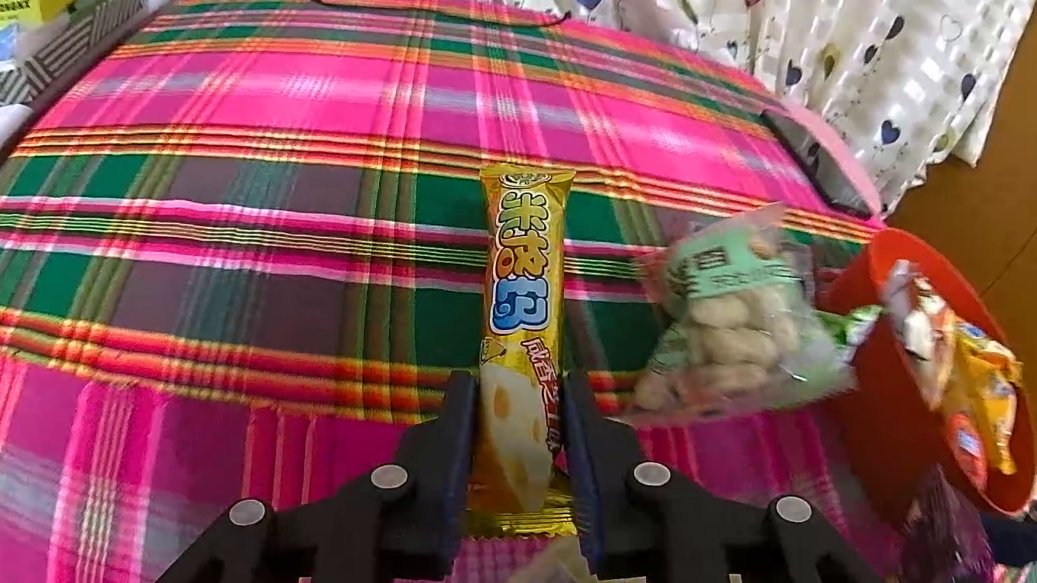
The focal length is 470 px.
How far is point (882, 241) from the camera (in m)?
0.248
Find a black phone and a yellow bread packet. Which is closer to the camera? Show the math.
Black phone: pixel (820, 166), depth ≈ 40.0 cm
Yellow bread packet: pixel (526, 200), depth ≈ 14.8 cm
Depths: 14.8 < 40.0
Closer to the camera: yellow bread packet
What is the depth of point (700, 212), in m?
0.287
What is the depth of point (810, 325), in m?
0.152
